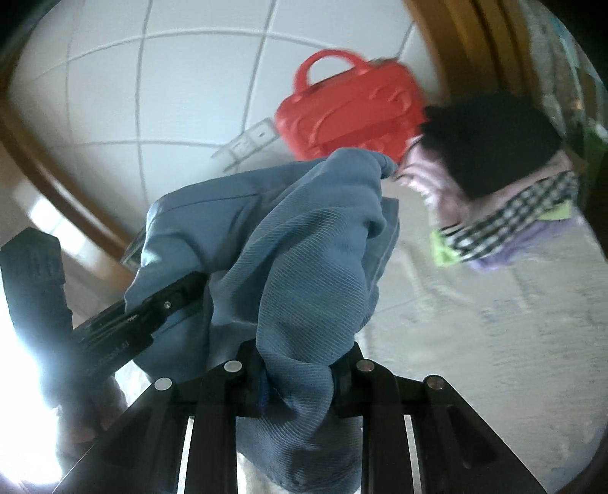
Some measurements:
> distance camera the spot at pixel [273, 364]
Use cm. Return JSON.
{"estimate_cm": 8.2}
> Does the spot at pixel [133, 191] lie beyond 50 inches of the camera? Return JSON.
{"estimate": false}
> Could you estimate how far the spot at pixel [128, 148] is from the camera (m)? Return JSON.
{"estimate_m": 0.655}
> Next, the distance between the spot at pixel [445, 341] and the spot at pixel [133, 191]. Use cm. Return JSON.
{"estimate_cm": 112.7}
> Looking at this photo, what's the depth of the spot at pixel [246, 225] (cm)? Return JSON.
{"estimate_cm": 14.6}
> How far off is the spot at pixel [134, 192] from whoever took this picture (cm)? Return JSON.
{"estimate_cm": 79.7}
